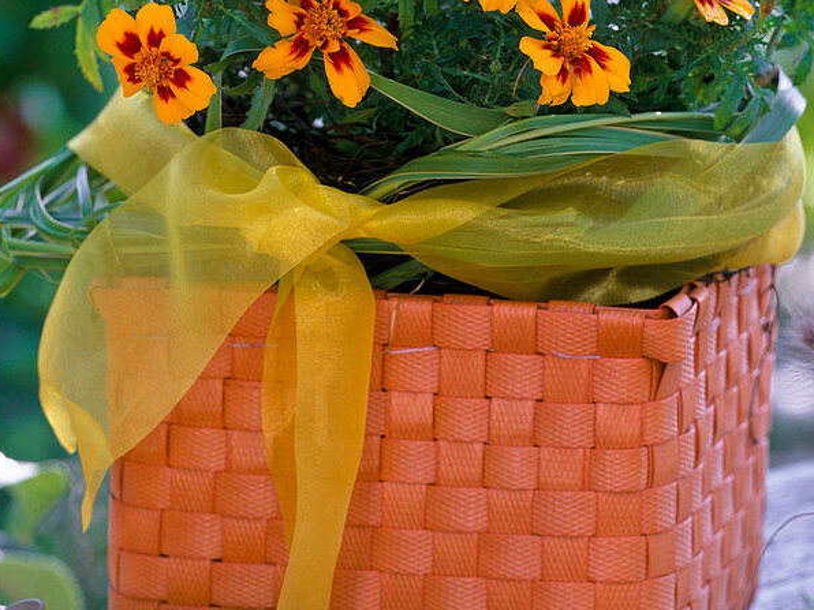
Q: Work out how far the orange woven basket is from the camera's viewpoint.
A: Approx. 0.741 m.
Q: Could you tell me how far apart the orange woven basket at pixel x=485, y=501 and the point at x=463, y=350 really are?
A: Approx. 0.048 m.
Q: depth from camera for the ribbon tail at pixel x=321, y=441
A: Approx. 0.732 m.
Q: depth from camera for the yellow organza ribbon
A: Approx. 0.736 m.
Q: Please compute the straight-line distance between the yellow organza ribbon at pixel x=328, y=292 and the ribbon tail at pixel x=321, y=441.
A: Approx. 0.045 m.
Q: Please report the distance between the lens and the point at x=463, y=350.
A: Approx. 0.738 m.
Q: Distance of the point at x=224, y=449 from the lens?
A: Approx. 0.755 m.
